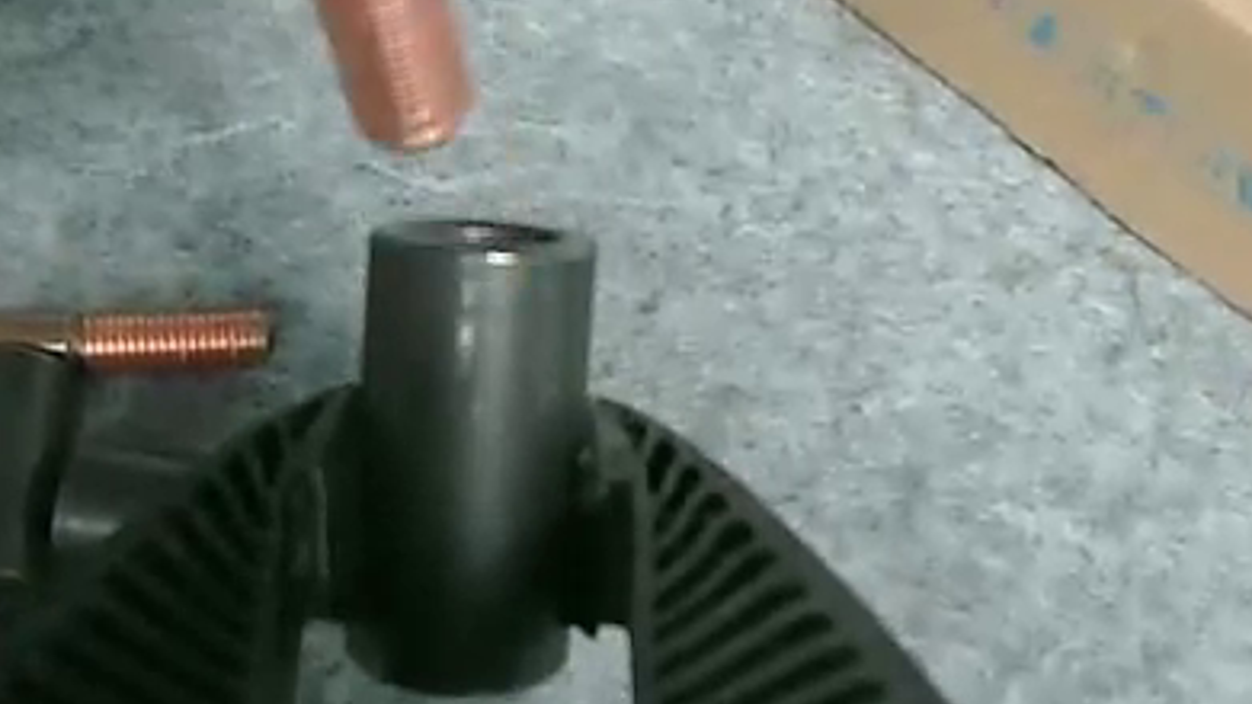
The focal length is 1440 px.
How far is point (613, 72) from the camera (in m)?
0.27
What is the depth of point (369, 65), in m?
0.11
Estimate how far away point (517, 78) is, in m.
0.26
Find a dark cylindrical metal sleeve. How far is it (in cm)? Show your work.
Location: (475, 401)
Edge pixels: (353, 455), (580, 460)
Size in the image = √((580 − 353)² + (460 − 455)²) = 227 px
True size ≈ 1.9 cm
Depth = focal length × true size ÷ size in the image = 1440 × 1.9 ÷ 227 = 12.1 cm
